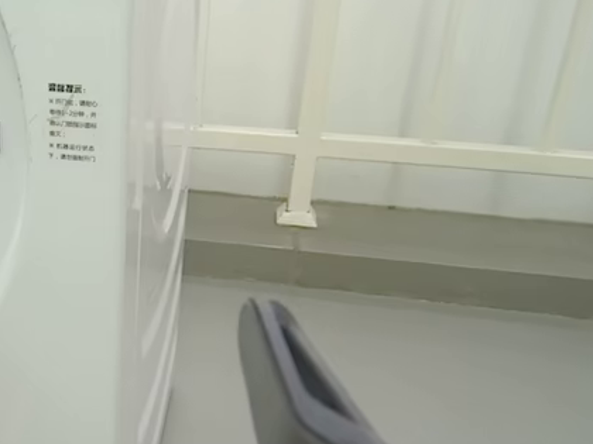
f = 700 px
<question>What's the distance between the spot at pixel 182,348 and the white railing seen at 520,157 (inches)?</question>
<answer>29 inches</answer>
<question>What's the length of the vector from the spot at pixel 384,262 to the spot at pixel 161,147 (inches)?</question>
<answer>33 inches</answer>
<question>Can you tell how far the white railing seen at 520,157 is from the camera (inches)?</question>
<answer>57 inches</answer>
<question>how far between the spot at pixel 19,346 and the spot at pixel 370,44
I need it in inches.</question>
<answer>44 inches</answer>
<question>Of the spot at pixel 161,147 and the spot at pixel 370,44, which lies nearer to the camera?</question>
<answer>the spot at pixel 161,147</answer>
